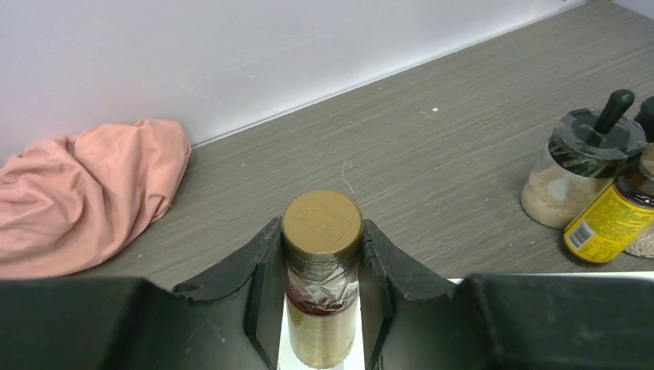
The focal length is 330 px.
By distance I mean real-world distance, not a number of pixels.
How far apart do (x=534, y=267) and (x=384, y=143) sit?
0.228 meters

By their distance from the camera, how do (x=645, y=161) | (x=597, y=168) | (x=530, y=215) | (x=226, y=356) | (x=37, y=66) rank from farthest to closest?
(x=37, y=66)
(x=530, y=215)
(x=597, y=168)
(x=645, y=161)
(x=226, y=356)

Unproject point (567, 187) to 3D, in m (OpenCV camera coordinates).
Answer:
(0.218, 0.001, 0.299)

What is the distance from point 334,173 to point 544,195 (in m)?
0.234

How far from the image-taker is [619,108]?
0.821 ft

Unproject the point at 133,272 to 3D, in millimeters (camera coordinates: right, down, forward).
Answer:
(-230, 102, 394)

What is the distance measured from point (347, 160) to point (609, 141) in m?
0.270

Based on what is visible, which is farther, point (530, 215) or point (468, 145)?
point (468, 145)

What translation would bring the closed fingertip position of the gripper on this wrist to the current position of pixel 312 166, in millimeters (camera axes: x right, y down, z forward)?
(-16, -46, 301)

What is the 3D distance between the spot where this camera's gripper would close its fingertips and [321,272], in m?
0.031

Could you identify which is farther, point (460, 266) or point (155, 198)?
point (155, 198)

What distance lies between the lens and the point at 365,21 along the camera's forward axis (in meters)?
0.489

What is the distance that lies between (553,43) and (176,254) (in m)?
0.639

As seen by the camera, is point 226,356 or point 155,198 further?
point 155,198

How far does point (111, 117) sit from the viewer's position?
0.458 metres

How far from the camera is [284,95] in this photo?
1.747 ft

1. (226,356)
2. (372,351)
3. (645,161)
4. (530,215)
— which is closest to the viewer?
(226,356)

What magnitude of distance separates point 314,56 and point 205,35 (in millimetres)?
157

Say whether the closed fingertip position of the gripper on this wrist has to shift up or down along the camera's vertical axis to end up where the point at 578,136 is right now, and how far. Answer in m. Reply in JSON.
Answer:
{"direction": "up", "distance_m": 0.061}

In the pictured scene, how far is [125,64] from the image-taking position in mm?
417

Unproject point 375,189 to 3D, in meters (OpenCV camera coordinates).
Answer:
(0.061, 0.003, 0.412)

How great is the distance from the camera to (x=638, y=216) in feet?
0.816

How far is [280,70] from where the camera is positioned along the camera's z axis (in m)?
0.498

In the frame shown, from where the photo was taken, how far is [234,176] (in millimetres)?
461

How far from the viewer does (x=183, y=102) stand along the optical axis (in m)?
0.481

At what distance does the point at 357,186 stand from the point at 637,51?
1.535 ft

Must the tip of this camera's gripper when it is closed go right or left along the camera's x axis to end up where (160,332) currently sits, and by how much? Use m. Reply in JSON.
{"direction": "left", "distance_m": 0.019}
